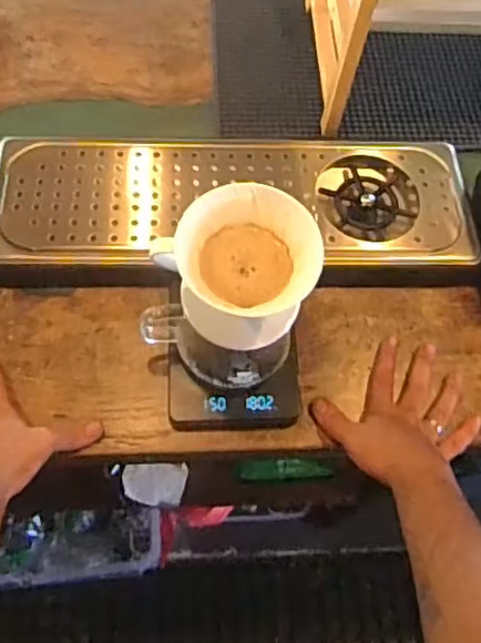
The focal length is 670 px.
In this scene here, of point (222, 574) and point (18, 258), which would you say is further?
point (222, 574)

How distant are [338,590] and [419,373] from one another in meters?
0.910

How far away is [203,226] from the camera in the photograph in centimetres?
53.9

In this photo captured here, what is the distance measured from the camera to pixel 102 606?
1.496 m

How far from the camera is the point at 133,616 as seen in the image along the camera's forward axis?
1.504 m

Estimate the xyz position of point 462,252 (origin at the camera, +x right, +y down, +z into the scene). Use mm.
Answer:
(242, -77, 731)

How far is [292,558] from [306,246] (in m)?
1.109

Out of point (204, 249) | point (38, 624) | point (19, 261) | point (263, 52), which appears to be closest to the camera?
point (204, 249)

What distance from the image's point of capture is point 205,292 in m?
0.521

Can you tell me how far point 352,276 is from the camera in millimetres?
734

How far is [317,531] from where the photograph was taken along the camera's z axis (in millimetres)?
1491

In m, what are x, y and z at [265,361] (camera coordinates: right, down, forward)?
(0.024, 0.037, 0.662)

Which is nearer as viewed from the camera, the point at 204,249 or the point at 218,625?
the point at 204,249

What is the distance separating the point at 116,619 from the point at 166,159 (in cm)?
110.8

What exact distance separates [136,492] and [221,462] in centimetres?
35.7

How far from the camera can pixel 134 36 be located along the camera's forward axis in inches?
34.05

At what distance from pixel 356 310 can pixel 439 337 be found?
94 millimetres

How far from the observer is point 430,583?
501mm

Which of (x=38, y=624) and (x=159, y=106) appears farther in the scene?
(x=38, y=624)

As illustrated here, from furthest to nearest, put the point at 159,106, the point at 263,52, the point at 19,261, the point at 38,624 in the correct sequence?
the point at 38,624
the point at 263,52
the point at 159,106
the point at 19,261

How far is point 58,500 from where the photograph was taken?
1.260 metres

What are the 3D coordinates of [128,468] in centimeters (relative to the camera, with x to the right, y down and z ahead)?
(-18.1, 22.9, 112.1)

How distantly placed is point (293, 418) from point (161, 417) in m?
0.132
